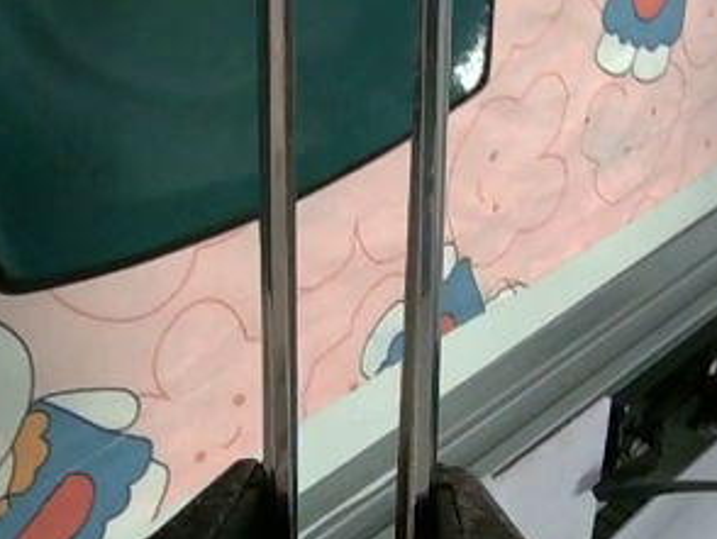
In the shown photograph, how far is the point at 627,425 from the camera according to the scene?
19.83 inches

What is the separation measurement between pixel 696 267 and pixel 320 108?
318 millimetres

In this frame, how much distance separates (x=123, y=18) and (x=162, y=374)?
0.105 metres

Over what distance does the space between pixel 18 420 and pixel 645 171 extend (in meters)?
0.301

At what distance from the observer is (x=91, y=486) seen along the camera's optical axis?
27.6cm

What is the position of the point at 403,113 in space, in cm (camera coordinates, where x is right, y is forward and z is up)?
(1.4, 29.2, 4.6)

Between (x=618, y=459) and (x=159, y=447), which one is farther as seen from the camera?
(x=618, y=459)

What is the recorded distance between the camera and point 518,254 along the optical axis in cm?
39.1

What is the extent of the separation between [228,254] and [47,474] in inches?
3.18

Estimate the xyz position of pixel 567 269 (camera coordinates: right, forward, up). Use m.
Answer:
(0.092, 0.421, -0.001)

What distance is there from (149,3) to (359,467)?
7.83 inches

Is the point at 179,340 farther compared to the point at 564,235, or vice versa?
the point at 564,235

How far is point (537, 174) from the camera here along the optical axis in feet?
1.253

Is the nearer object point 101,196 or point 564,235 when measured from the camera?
point 101,196

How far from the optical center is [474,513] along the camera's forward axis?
0.117m

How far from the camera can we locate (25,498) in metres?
0.262

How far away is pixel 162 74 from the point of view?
23.3 centimetres

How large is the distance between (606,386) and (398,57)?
9.98 inches

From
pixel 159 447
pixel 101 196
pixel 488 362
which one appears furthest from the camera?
pixel 488 362

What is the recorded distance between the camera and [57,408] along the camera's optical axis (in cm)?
26.0

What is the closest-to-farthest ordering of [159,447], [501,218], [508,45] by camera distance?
[159,447] < [508,45] < [501,218]

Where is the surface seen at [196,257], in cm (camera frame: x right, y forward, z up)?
(-4.6, 27.8, 0.3)

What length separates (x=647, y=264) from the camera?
0.477 metres
